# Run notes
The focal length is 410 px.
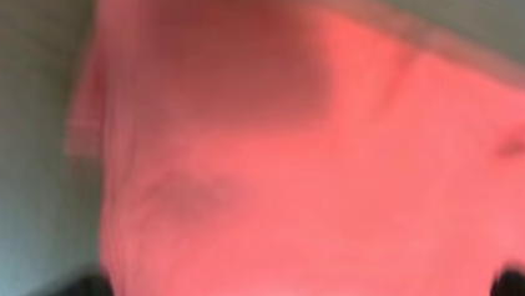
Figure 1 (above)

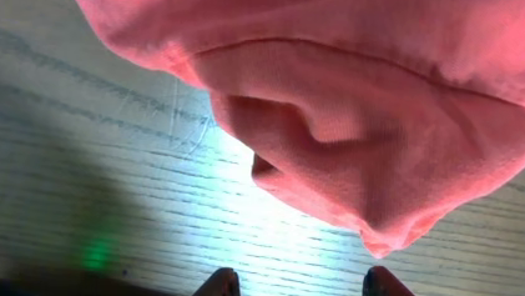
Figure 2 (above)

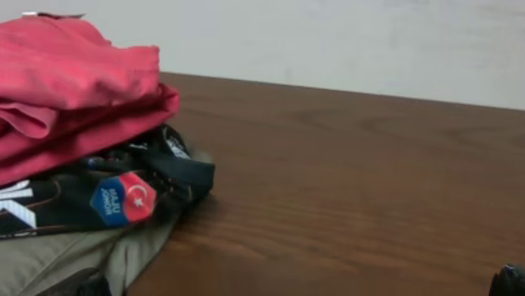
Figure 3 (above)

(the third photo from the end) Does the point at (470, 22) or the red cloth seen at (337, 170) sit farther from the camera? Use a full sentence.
In terms of distance to the camera, between the point at (470, 22) and the red cloth seen at (337, 170) the larger belongs to the point at (470, 22).
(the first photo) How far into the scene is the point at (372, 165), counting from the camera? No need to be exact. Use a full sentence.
The picture puts the point at (372, 165) at a depth of 28 cm.
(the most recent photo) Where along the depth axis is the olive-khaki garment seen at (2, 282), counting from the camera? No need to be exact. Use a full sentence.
The depth of the olive-khaki garment seen at (2, 282) is 23 cm.
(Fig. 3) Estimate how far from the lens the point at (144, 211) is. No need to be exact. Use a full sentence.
Looking through the camera, the point at (144, 211) is about 28 cm away.
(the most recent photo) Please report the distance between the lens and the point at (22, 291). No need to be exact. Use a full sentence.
The distance between the lens and the point at (22, 291) is 23 cm.
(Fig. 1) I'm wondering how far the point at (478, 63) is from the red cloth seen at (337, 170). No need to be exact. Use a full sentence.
A string stretched from the red cloth seen at (337, 170) to the point at (478, 63) would measure 18 cm.
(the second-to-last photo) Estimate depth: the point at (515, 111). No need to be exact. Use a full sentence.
The camera sees the point at (515, 111) at a depth of 16 cm.
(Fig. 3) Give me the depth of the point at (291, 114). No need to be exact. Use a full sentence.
From the lens, the point at (291, 114) is about 54 cm away.
